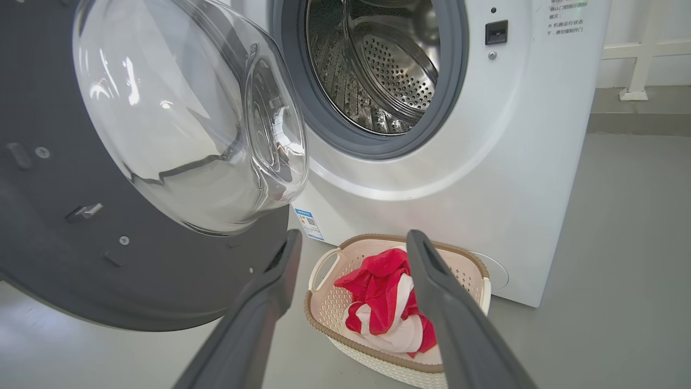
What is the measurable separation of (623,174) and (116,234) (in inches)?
39.59

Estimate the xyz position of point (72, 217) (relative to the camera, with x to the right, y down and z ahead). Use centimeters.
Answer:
(-17.7, 1.6, 16.7)

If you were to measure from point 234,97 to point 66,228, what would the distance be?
0.175 metres

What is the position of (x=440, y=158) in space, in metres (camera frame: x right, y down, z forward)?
(0.148, -0.052, 0.402)

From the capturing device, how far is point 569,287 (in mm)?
476

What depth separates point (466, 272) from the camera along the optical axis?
0.451 m

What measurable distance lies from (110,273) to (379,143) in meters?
0.391

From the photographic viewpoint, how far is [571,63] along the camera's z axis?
0.243 meters

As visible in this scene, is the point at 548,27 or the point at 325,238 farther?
the point at 325,238

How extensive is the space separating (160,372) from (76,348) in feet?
1.165

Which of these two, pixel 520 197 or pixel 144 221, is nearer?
pixel 144 221

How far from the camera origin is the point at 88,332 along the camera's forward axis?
72.8cm

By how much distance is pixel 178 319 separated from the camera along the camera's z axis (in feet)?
0.755

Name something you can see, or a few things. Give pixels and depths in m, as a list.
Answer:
- basket (334, 302): 0.503 m

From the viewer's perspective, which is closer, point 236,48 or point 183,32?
point 183,32

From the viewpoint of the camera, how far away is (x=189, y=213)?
0.809 ft

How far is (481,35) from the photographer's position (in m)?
0.286

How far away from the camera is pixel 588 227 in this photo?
56.5cm
